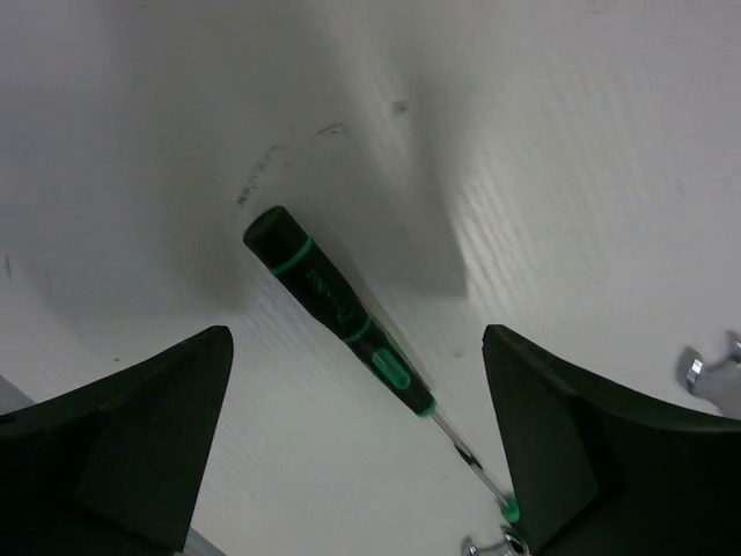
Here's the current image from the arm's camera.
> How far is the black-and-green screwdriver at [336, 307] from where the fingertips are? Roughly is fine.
I estimate 1 cm.
